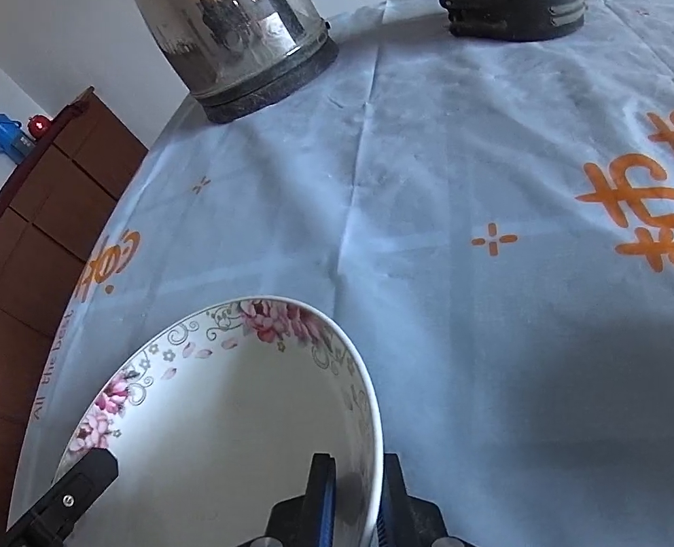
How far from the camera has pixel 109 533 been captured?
0.149 meters

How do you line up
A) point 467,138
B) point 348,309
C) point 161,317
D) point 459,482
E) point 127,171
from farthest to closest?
point 127,171
point 161,317
point 467,138
point 348,309
point 459,482

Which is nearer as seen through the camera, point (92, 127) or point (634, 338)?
point (634, 338)

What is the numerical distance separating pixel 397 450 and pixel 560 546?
7.3 cm

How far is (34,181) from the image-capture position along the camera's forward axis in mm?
1537

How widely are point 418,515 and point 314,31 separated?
0.424 meters

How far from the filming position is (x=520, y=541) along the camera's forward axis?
11.0 cm

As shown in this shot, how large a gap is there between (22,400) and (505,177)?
1.935 meters

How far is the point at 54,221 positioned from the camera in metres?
1.633

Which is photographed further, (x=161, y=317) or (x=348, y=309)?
(x=161, y=317)

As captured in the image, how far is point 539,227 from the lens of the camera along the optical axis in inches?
7.13

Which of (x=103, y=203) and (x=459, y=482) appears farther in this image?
(x=103, y=203)

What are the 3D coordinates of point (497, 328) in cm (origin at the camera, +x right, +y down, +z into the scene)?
(6.5, 2.1, 16.1)

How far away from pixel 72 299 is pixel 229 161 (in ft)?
0.638

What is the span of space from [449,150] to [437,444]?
6.66 inches

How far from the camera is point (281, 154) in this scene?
308 millimetres

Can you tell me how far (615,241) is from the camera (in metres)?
0.160

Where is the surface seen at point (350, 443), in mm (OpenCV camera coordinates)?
(4, 54, 126)

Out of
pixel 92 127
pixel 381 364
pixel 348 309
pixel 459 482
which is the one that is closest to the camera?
pixel 459 482

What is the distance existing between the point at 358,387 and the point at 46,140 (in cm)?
221.0

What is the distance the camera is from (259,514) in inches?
5.25

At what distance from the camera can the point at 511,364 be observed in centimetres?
15.0

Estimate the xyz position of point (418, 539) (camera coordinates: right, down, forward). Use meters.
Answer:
(0.017, 0.053, 0.071)
